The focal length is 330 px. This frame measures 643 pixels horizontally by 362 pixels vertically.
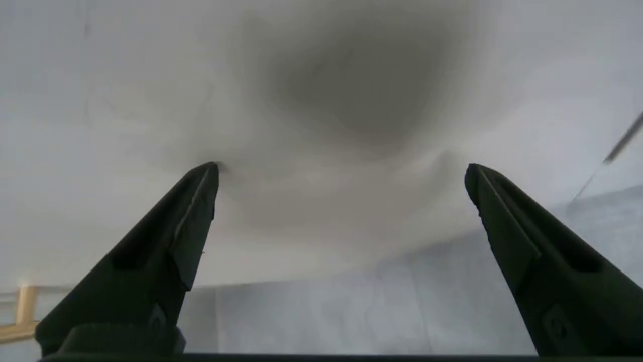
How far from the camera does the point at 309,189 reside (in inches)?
7.53

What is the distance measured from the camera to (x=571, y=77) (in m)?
0.140

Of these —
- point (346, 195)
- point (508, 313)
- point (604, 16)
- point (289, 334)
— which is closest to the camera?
point (604, 16)

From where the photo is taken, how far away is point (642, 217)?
1.539ft

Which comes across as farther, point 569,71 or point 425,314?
point 425,314

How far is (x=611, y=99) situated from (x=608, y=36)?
61 mm

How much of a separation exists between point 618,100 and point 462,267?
47.1 cm

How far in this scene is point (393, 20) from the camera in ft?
0.314

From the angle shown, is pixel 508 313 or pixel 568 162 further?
pixel 508 313

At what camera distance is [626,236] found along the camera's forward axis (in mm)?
475

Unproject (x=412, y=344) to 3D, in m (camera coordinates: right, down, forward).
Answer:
(0.175, 0.310, 0.618)

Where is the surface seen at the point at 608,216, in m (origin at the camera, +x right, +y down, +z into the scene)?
(0.431, 0.054, 0.487)

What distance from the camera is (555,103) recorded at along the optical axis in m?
0.157

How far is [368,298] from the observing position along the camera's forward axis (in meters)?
0.675

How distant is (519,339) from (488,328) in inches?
1.82

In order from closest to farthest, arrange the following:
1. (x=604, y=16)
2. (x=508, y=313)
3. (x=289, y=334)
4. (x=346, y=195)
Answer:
(x=604, y=16)
(x=346, y=195)
(x=508, y=313)
(x=289, y=334)

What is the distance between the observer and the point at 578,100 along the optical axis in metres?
0.159

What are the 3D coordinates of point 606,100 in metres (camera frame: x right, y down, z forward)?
(0.145, -0.041, 0.165)

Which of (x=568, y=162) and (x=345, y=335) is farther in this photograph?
(x=345, y=335)

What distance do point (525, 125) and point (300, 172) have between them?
120 millimetres

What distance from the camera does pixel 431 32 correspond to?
0.332ft

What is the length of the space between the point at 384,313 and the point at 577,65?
0.608 meters

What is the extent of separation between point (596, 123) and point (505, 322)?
46.8cm
